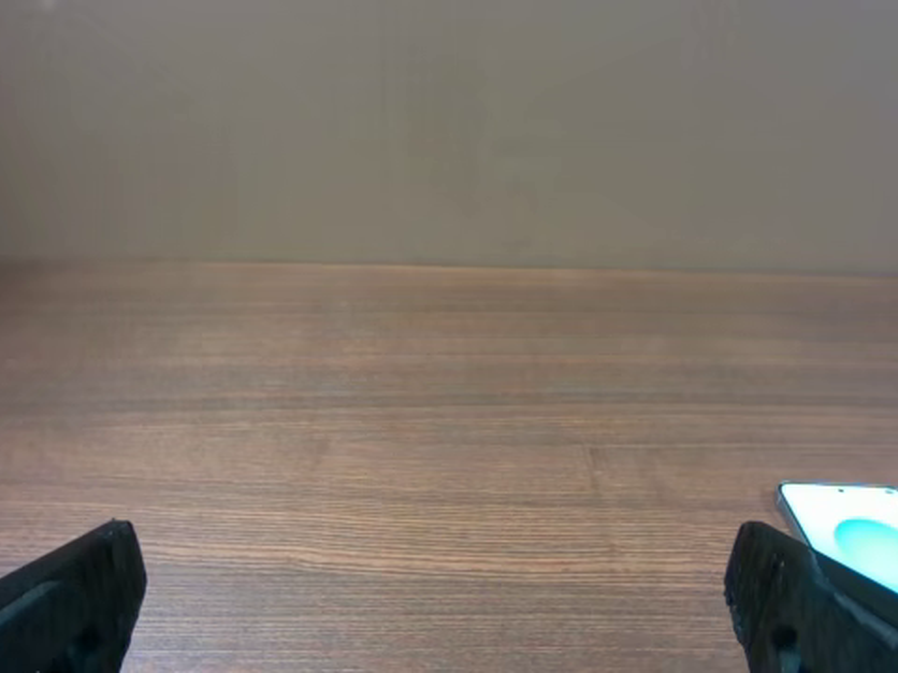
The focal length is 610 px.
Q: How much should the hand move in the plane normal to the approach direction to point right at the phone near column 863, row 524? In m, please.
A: Right 0.223 m and down 0.156 m.
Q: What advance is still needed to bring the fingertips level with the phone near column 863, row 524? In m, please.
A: 0.172 m.
